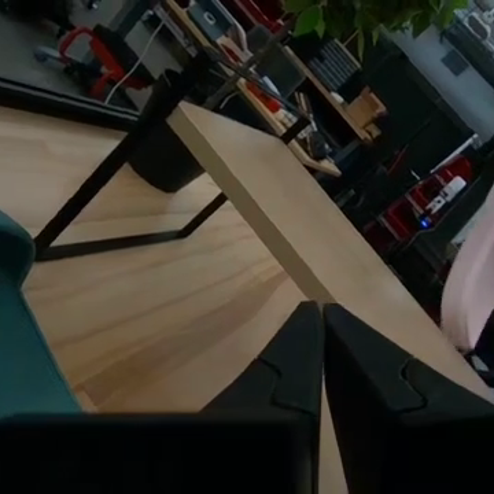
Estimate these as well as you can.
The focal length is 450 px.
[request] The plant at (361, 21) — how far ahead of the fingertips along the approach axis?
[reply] ~15.4 inches
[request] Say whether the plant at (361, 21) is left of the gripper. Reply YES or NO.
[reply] NO
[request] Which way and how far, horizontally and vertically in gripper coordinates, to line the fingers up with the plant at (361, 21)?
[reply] right: 2.7 inches, then up: 4.7 inches
